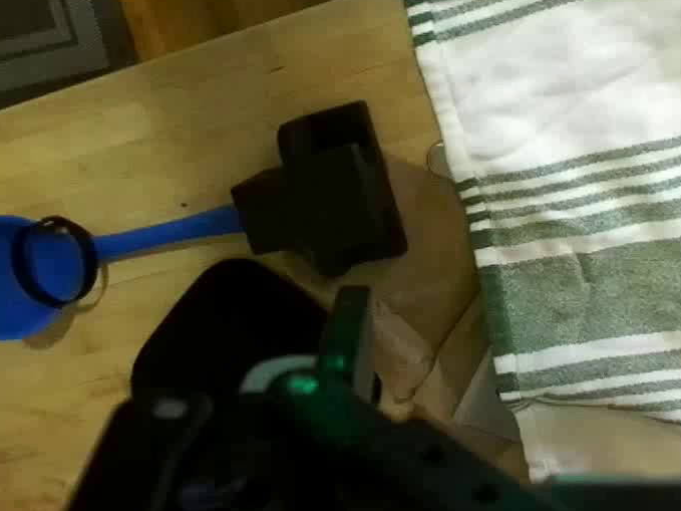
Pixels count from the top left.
From the viewpoint, the surface at 421,93 is farther than the surface at 424,486 by approximately 0.355m.
In the real scene, the surface at 398,395 and the surface at 421,93 are separated by 0.206m, point to point.
From the camera, the surface at 73,409 is more distant than the surface at 398,395 by 0.098m.
In this image, the depth of the surface at 595,462 is roughly 0.468m.
Measured from the camera, the surface at 439,308 is 0.480m away.
From where the picture was taken, the surface at 316,219 is about 0.442m away.
